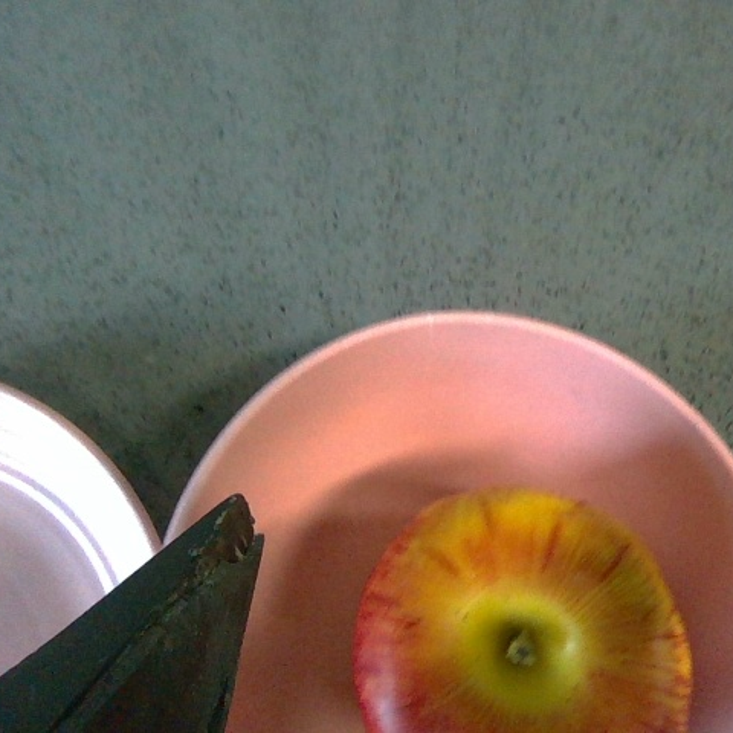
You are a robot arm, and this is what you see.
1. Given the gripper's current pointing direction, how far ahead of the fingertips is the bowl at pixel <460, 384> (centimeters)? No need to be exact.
6 centimeters from the fingertips.
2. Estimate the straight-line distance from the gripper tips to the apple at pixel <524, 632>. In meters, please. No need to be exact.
Around 0.03 meters to the apple at pixel <524, 632>.
